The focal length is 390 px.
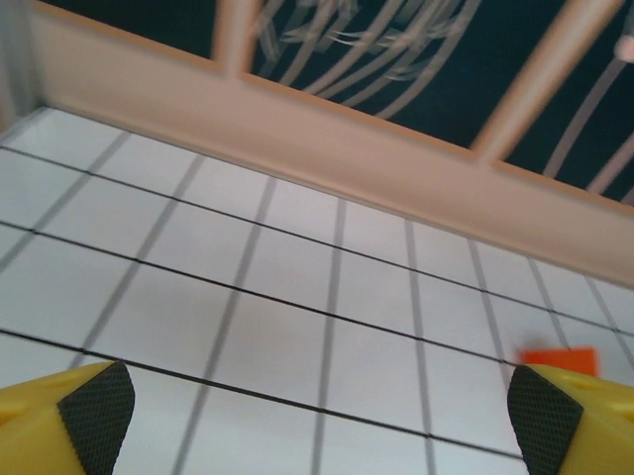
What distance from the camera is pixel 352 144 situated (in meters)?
0.530

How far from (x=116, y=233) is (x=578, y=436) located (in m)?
0.413

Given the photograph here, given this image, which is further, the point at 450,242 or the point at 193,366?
the point at 450,242

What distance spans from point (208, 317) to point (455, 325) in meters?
0.273

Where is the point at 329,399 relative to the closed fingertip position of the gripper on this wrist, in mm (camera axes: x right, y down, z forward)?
(11, 105, 247)

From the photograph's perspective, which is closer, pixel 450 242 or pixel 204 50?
pixel 204 50

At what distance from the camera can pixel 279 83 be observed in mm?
485

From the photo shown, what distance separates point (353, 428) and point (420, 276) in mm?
216

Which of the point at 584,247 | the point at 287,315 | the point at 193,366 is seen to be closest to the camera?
the point at 193,366

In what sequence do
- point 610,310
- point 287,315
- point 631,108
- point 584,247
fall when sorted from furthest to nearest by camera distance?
point 584,247, point 610,310, point 631,108, point 287,315

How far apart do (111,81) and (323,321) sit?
1.340ft

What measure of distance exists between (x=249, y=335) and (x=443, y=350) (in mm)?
206

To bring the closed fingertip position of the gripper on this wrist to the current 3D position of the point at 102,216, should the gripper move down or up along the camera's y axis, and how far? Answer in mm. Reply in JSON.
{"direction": "up", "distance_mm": 59}

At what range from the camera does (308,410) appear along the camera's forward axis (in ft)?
1.086

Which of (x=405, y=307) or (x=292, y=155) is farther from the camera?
(x=292, y=155)

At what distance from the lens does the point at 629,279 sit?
0.622 meters

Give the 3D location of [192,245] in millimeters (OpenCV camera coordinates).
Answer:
(-129, 6, 414)

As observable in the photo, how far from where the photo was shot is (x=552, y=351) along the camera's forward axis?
1.347ft

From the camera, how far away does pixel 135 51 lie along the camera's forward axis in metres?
0.475

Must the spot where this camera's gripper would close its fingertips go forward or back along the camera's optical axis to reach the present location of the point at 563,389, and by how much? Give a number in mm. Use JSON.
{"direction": "back", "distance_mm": 18}

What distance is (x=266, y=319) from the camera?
1.242ft

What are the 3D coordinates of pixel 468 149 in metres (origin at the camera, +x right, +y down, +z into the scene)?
(0.203, -0.119, 0.517)

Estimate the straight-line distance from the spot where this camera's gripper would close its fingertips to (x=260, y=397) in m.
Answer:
0.255

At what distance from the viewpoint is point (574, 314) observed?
1.714 feet

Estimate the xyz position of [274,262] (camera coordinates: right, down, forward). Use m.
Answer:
(-0.044, 0.025, 0.432)

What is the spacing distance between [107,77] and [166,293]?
0.318 m

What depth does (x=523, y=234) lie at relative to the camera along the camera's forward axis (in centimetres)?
59.8
